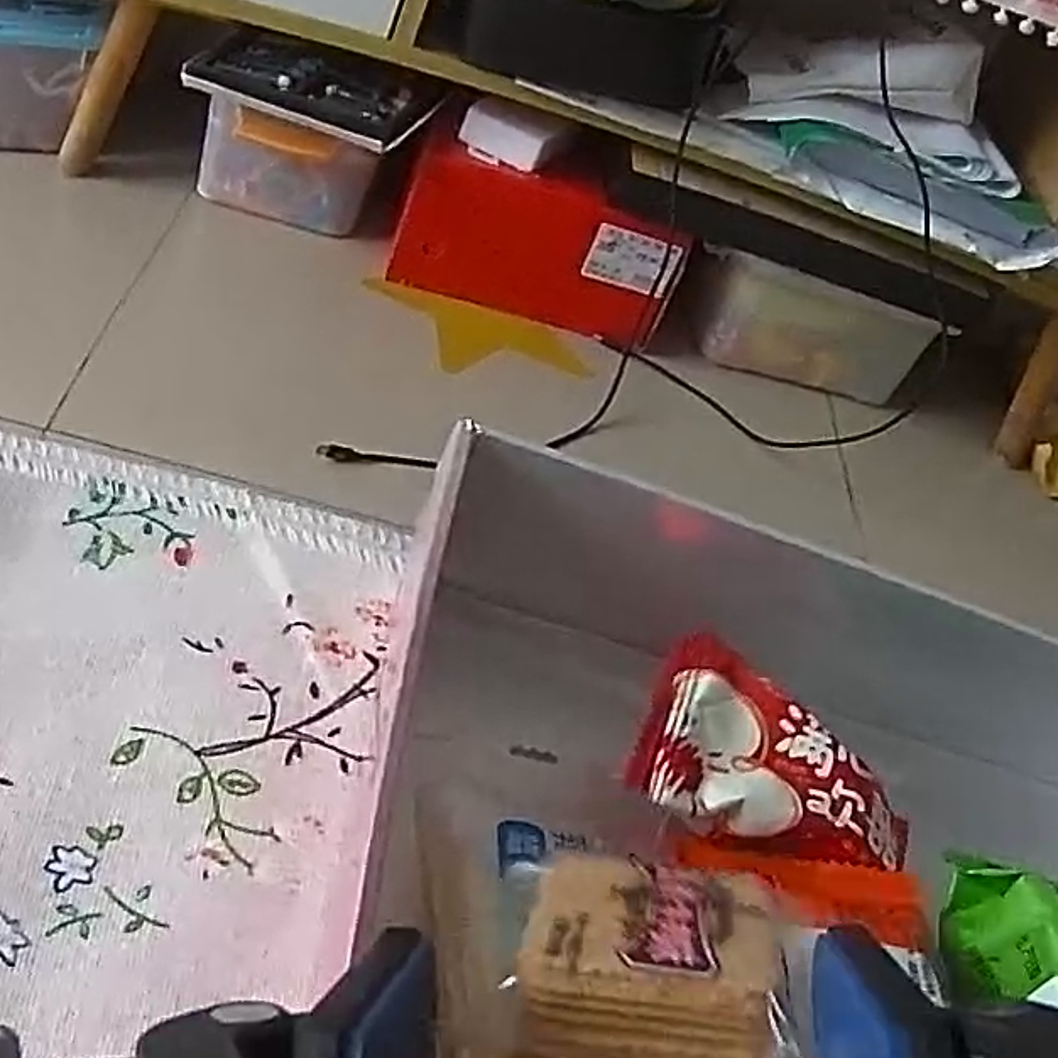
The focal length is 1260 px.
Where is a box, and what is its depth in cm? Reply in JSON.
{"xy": [529, 244], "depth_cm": 93.9}
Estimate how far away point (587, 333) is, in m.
1.002
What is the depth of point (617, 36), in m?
0.805
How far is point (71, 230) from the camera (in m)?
0.861
